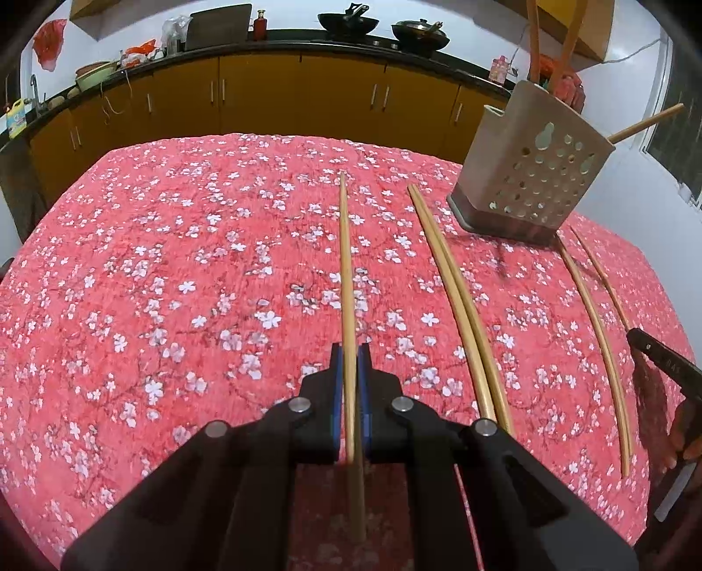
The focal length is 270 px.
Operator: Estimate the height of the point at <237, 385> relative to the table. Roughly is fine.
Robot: 0 mm
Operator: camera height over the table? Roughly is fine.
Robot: 124 mm
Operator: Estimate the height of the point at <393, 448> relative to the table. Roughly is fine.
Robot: 46 mm
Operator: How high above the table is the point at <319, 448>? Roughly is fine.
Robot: 46 mm
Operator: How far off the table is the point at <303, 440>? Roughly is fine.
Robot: 44 mm
